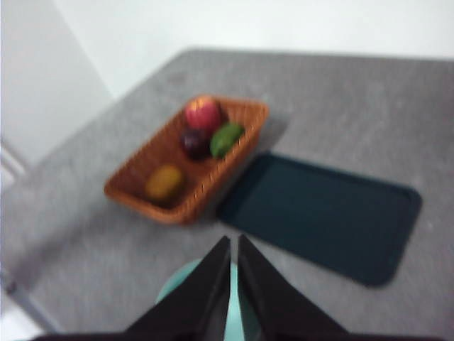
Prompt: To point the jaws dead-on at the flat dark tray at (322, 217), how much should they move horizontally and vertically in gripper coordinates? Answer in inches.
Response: right 5.1 inches / down 6.2 inches

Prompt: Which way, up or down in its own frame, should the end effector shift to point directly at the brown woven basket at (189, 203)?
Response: down

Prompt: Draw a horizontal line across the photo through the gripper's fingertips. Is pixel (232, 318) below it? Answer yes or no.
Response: yes

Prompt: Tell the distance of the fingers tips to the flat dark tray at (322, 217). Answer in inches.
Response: roughly 14.3 inches

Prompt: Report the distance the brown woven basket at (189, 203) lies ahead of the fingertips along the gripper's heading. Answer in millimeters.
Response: roughly 317 millimeters

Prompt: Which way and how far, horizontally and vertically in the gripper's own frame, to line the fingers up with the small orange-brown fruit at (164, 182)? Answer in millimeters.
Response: left 111 millimeters / down 136 millimeters

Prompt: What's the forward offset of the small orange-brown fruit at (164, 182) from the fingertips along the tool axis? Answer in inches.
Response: roughly 14.8 inches

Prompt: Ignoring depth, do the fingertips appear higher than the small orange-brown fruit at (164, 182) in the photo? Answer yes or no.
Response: no

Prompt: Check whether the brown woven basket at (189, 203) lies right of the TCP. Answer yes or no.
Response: no

